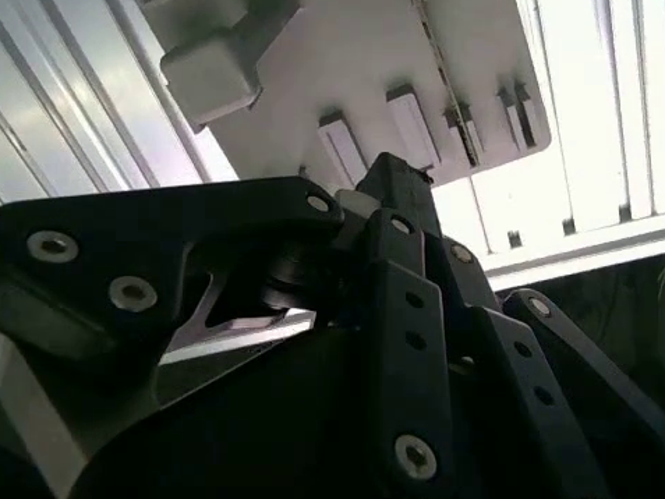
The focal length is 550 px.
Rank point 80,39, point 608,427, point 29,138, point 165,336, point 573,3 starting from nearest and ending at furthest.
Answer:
point 165,336, point 608,427, point 573,3, point 80,39, point 29,138

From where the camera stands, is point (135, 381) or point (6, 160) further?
point (6, 160)

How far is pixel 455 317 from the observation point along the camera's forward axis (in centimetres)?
11.0

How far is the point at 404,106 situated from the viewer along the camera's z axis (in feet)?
1.10

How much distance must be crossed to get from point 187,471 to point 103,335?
20 millimetres

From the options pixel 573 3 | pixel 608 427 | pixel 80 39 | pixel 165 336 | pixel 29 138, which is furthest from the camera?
pixel 29 138

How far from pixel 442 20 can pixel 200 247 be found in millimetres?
270

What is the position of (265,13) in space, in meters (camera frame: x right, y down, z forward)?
(-0.033, -0.118, 0.271)

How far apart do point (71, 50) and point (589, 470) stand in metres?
0.38

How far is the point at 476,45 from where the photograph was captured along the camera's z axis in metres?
0.32

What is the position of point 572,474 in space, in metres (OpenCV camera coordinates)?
(0.031, 0.029, 0.072)

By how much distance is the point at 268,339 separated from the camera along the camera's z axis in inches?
18.95

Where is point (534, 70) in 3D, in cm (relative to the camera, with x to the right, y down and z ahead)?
(12.3, -10.9, 32.5)

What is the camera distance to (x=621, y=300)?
139.5 cm

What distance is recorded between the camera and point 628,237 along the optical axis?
394 mm

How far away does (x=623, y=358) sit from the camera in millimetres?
1502

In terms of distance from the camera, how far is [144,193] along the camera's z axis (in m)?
0.09

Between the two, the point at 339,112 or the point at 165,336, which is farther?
the point at 339,112

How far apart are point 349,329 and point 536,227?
34.0 cm

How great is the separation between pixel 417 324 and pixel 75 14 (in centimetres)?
33.9

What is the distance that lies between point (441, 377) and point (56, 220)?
6.0 centimetres

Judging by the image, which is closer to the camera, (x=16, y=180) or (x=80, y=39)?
(x=80, y=39)

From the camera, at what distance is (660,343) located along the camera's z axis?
1465 mm
